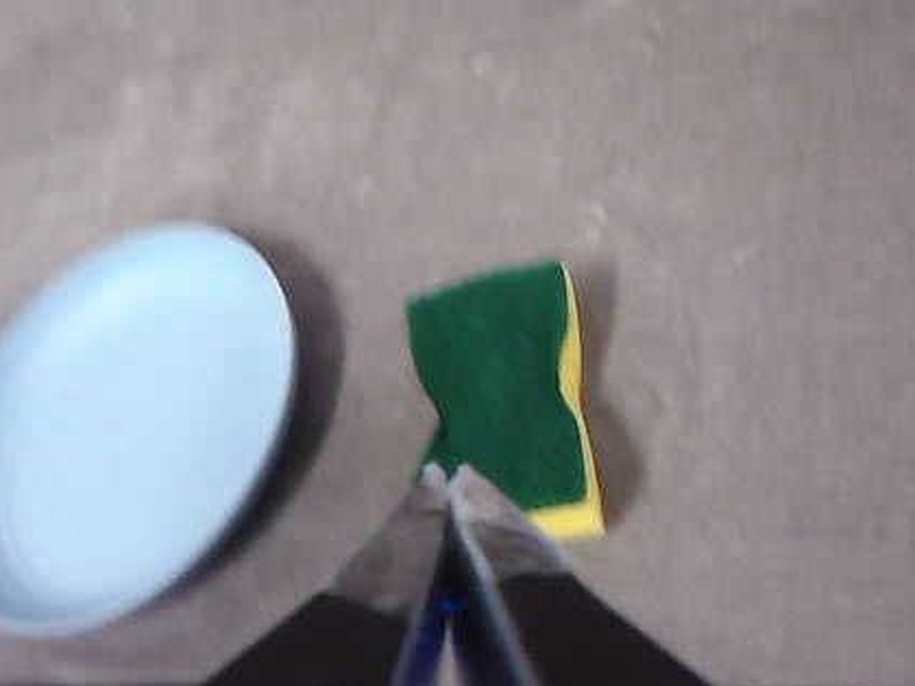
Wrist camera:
What's the distance to the cloth located at (770,57) from the camera position? No need to be exact.
Roughly 41 centimetres from the viewpoint.
Left or right of the claw is the cloth located at (770,57)?
Pretty sure it's right.
I need the approach-axis distance from the fingertips to the sponge located at (493,340). No need to be exact.
22 centimetres in the pointing direction.
Does the sponge located at (493,340) lie on the left-hand or right-hand side of the gripper?
The answer is right.
